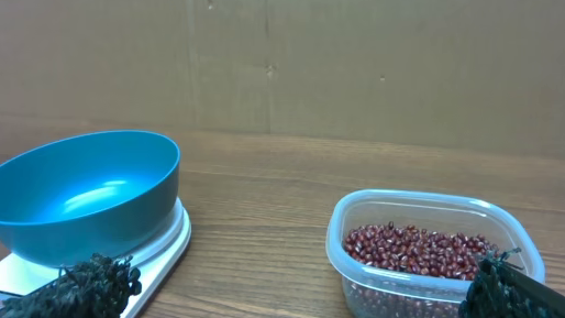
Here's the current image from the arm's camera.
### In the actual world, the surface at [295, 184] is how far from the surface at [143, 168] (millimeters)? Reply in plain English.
The straight-line distance between the surface at [295, 184] and the surface at [143, 168] is 198mm.

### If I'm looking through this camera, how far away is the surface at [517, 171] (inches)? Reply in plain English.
The range from the camera to the surface at [517, 171] is 20.5in.

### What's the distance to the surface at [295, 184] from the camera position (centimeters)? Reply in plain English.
Relative to the camera, the surface at [295, 184] sits at a depth of 50.3cm.

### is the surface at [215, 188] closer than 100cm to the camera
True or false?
True

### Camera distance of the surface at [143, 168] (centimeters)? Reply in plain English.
Seen from the camera, the surface at [143, 168] lies at a depth of 41.4cm.

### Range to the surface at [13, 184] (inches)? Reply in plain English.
Seen from the camera, the surface at [13, 184] lies at a depth of 13.8in.

